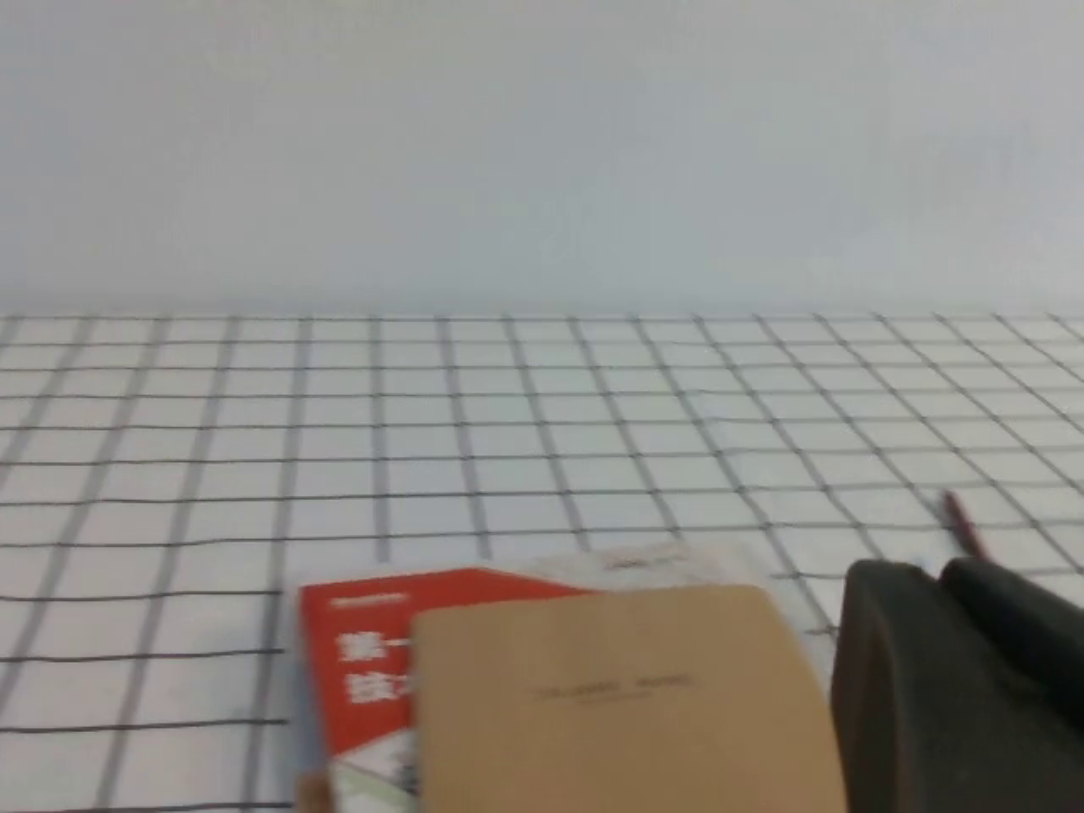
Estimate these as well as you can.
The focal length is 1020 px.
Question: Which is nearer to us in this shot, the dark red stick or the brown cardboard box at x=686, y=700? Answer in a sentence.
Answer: Weighing the dark red stick against the brown cardboard box at x=686, y=700 for camera distance, the nearer is the brown cardboard box.

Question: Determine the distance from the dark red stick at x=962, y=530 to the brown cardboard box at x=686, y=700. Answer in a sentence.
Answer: As the crow flies, the dark red stick at x=962, y=530 to the brown cardboard box at x=686, y=700 is 236 millimetres.

